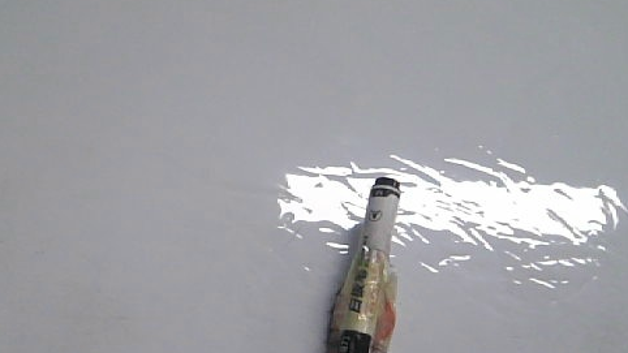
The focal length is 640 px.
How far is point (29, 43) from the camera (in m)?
0.35
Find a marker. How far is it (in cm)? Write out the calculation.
Pixel: (364, 309)
Endpoints: (334, 312), (393, 315)
Span in pixels = √((393 - 334)² + (315 - 312)²) = 59 px
True span ≈ 2.8 cm
Depth = focal length × true span / span in pixels = 640 × 2.8 / 59 = 30.4 cm
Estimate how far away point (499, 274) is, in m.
0.33
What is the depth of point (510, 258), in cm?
33.6
